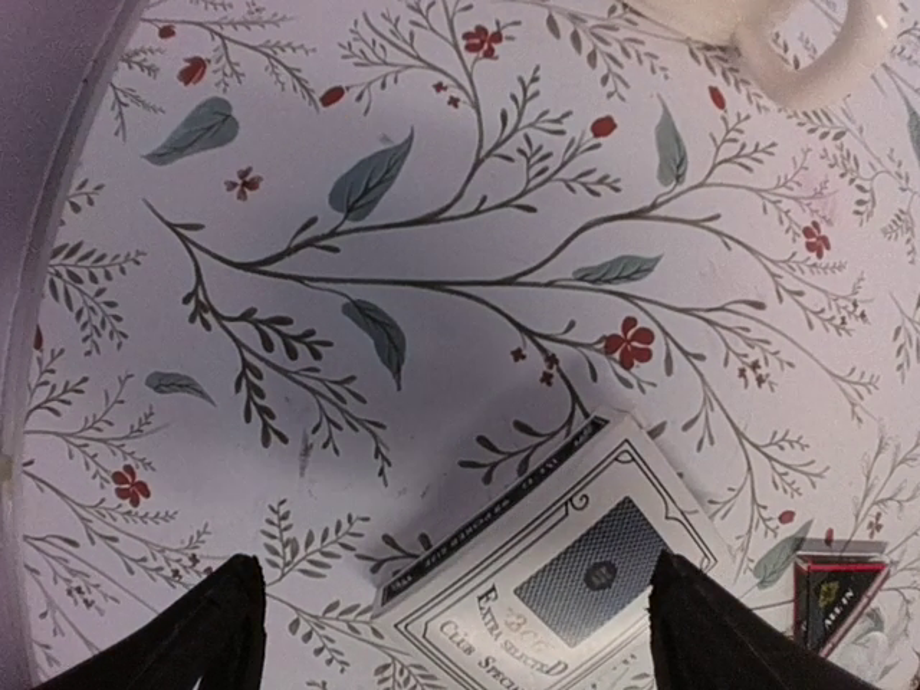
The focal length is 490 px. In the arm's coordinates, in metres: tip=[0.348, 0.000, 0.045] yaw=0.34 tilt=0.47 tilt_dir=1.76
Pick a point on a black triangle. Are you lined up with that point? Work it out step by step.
Black triangle: at (841, 605)
Where the gripper would land: (447, 530)
Gap right in the image ≈ 0.166 m
Gap up in the image ≈ -0.061 m
Image right, in the arm's axes = (cos(yaw), sin(yaw)) = (cos(0.34), sin(0.34)) = (0.943, 0.333)
Image up, in the arm's axes = (-sin(yaw), cos(yaw)) = (-0.333, 0.943)
Move = gap right × image right + gap up × image up = 0.166 × (0.943, 0.333) + (-0.061) × (-0.333, 0.943) = (0.177, -0.002) m
New position = tip + move = (0.348, 0.000) + (0.177, -0.002) = (0.525, -0.002) m
Length of the move = √(0.177² + (-0.002)²) = 0.177 m
Lined up (within 0.02 m)? 0.177 ≥ 0.02, so no
